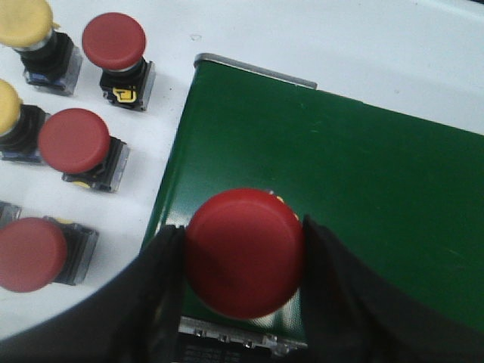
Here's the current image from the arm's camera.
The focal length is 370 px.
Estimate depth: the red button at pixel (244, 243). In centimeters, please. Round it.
Depth: 11 cm.
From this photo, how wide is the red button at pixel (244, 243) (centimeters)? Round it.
I'd estimate 4 cm.
